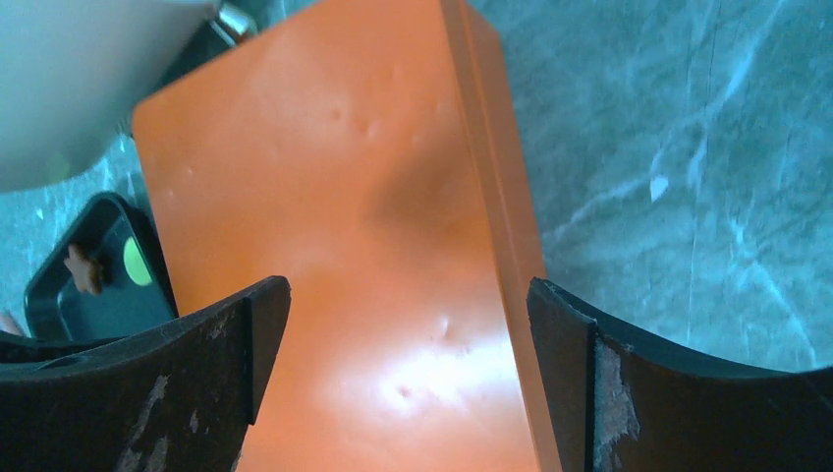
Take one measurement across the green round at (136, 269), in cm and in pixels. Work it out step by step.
Real size ≈ 4.3 cm
Opposite edges: (124, 242), (144, 286)
Apparent size = √((144 - 124)² + (286 - 242)²) = 48 px
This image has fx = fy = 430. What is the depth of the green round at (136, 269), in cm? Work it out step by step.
Distance from the camera = focal length · real size / apparent size = 430 · 4.3 / 48 = 38.5 cm
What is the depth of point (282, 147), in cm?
19.2
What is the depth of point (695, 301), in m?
0.19
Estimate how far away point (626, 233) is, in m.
0.20
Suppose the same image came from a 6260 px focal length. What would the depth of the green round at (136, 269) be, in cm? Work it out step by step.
Distance from the camera = focal length · real size / apparent size = 6260 · 4.3 / 48 = 560.8 cm
